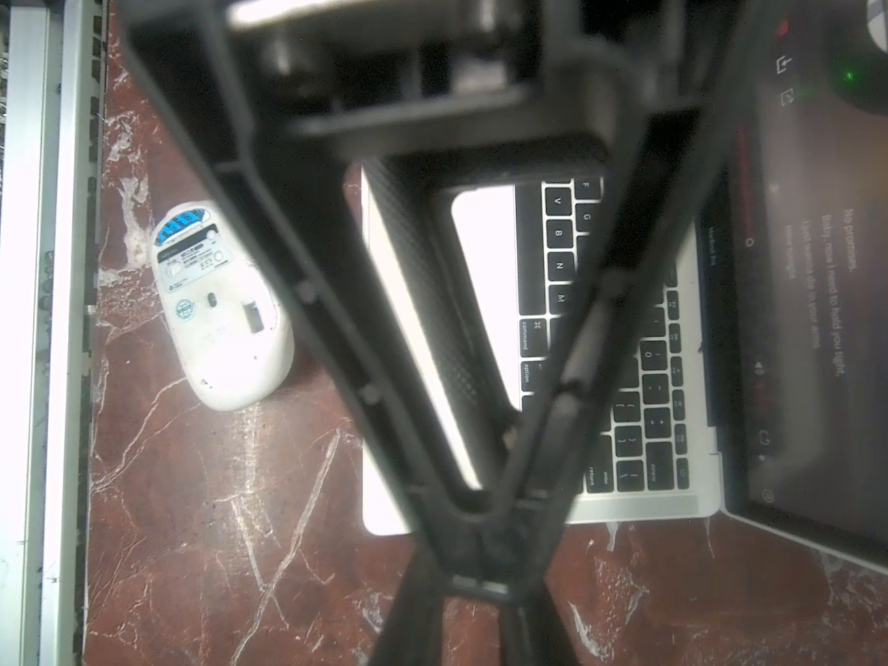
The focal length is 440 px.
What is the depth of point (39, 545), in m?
0.248
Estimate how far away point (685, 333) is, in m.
0.273
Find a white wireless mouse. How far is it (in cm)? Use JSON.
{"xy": [228, 325], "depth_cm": 23.1}
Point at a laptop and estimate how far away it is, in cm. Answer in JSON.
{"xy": [877, 322], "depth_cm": 19.6}
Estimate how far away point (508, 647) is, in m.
0.082
